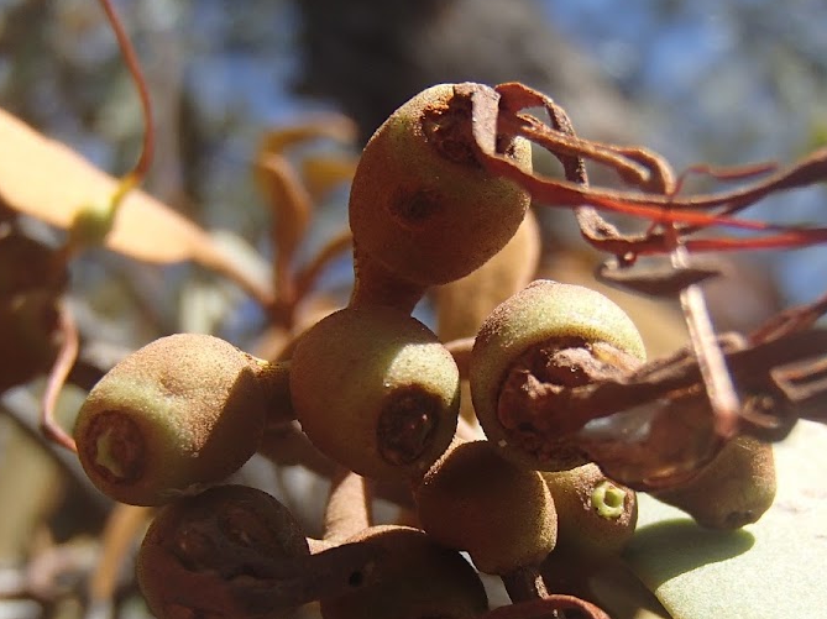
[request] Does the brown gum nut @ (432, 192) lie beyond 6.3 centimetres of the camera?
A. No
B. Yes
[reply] B
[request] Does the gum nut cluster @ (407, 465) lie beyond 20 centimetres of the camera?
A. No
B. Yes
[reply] A
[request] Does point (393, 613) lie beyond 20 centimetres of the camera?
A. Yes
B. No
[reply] B
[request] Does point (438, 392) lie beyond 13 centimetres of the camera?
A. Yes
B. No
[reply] B
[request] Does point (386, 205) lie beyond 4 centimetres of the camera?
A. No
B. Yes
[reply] B
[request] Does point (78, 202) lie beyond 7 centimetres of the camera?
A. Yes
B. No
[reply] A
